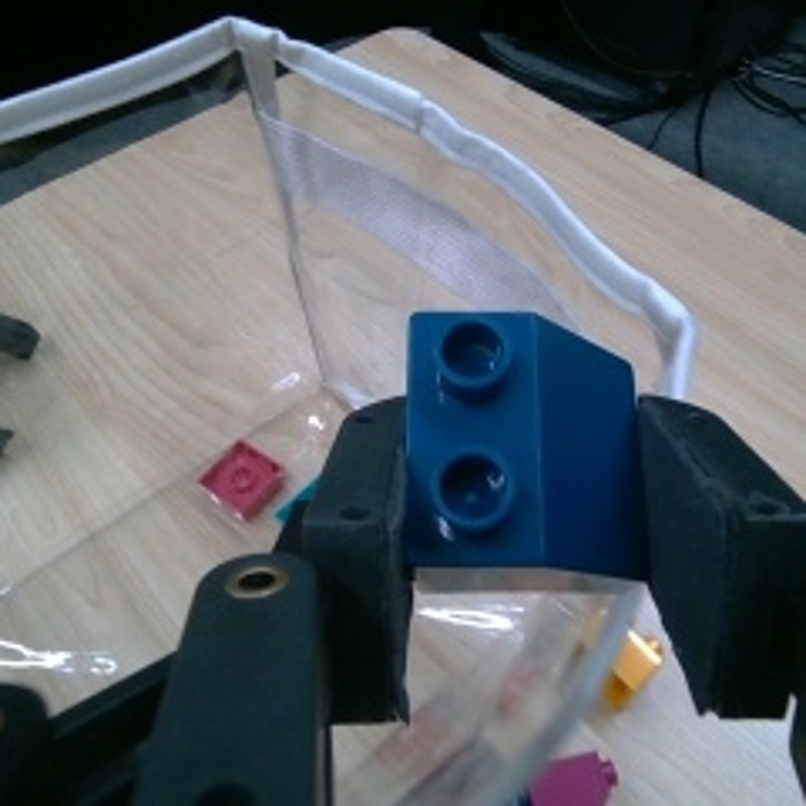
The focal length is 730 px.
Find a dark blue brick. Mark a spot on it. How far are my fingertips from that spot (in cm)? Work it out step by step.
Where the fingertips would meet: pixel (519, 446), depth ≈ 11.2 cm
Dark blue brick: pixel (522, 444), depth ≈ 9.0 cm
Ahead = object depth − fingertip depth = 9.0 − 11.2 = -2.2 cm
Right of the fingertips ≈ -0.1 cm
Down from the fingertips ≈ -0.1 cm
Total distance = √(ahead² + right² + down²) = √((-2.2)² + (-0.1)² + (-0.1)²) = 2.2 cm
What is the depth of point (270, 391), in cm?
41.4
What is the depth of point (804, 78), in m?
1.816
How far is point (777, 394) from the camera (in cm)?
41.5
